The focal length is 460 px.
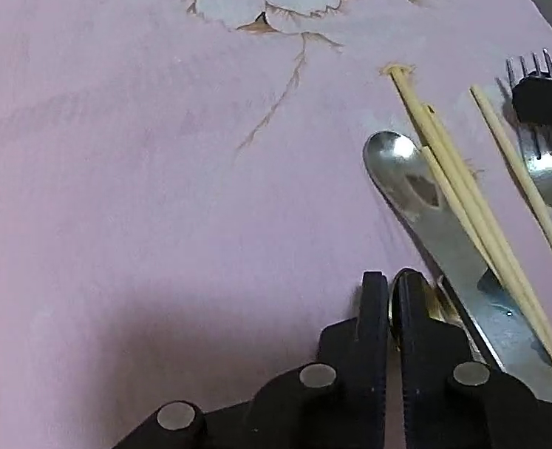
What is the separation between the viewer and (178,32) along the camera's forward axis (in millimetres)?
168

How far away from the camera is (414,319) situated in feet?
0.317

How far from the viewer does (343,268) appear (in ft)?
0.440

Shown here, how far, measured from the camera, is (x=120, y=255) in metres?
0.127

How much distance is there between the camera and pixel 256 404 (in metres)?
0.079

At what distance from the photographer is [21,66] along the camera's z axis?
15.0cm

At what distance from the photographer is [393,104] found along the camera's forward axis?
164 millimetres

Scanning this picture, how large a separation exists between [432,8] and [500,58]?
4.3 centimetres

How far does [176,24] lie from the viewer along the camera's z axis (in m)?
0.170

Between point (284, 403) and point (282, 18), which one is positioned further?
point (282, 18)

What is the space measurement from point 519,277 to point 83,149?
0.150 meters

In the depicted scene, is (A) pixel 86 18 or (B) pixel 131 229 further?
(A) pixel 86 18

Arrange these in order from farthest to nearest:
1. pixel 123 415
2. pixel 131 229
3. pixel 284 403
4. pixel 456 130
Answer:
pixel 456 130, pixel 131 229, pixel 123 415, pixel 284 403

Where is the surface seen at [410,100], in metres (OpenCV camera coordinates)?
(0.050, -0.047, 0.163)

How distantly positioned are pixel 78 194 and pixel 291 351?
78 mm

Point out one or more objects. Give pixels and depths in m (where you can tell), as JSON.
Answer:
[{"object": "silver spoon", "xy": [405, 171], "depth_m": 0.148}, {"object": "gold spoon", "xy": [435, 308]}, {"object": "pink cloth", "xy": [101, 135], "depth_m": 0.142}]

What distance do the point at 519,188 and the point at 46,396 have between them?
175 millimetres

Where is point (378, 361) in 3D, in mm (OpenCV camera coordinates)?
(19, 28, 86)
